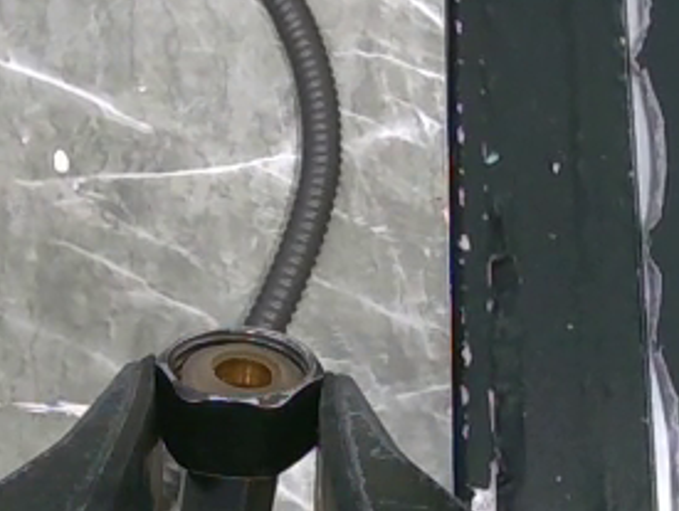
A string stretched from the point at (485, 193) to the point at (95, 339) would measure 5.5in.
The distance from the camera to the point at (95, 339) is 12.4in.
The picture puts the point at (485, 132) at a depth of 13.4in.
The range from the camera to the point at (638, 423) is 12.4in.
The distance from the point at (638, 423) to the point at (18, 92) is 9.4in.
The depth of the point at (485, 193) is 13.2in.
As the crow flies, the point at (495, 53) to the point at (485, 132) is 1.2in.
